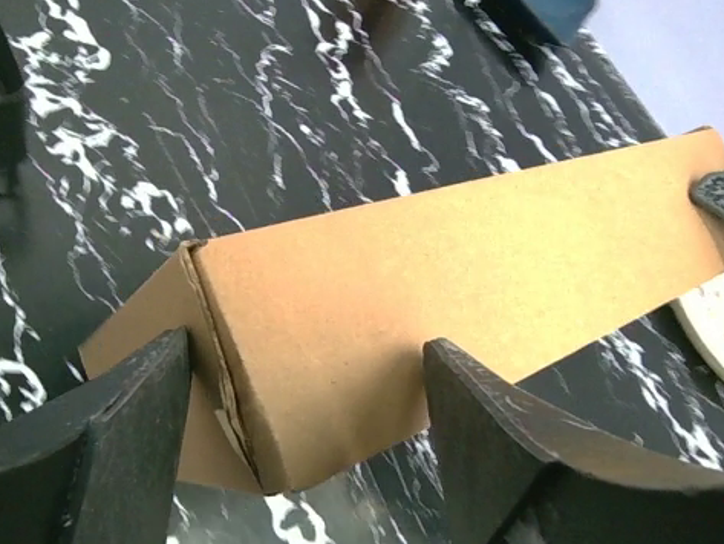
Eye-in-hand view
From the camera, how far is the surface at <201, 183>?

37.1 cm.

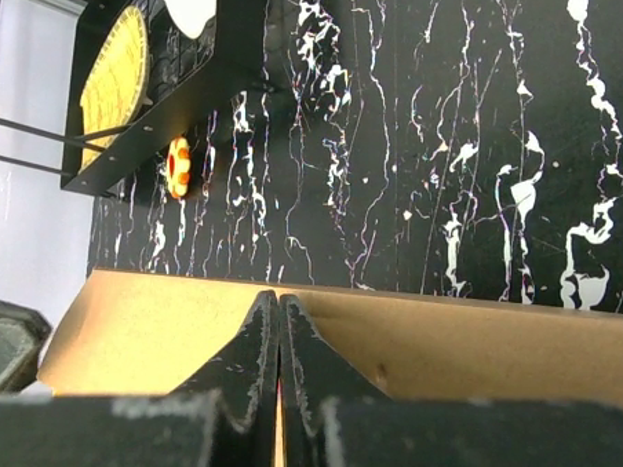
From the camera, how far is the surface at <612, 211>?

26.6 cm.

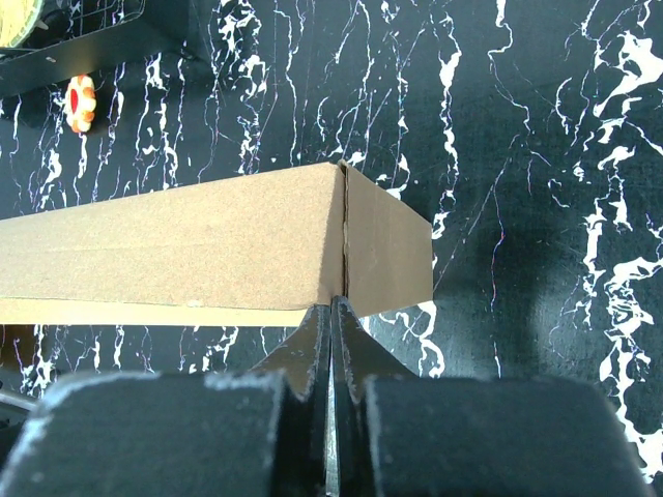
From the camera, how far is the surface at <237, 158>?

39.3 cm.

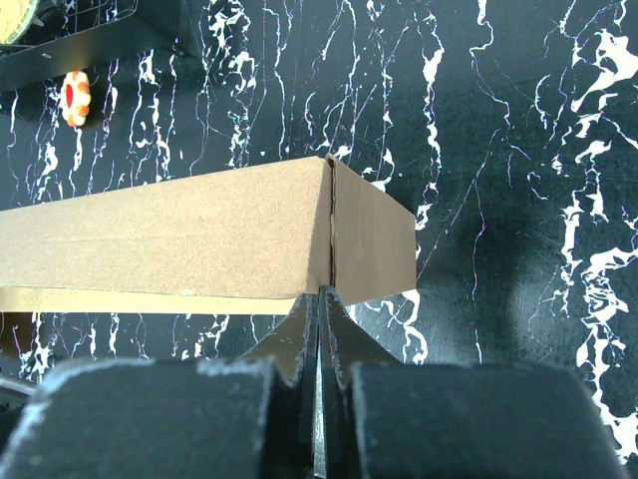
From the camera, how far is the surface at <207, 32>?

40.9 cm.

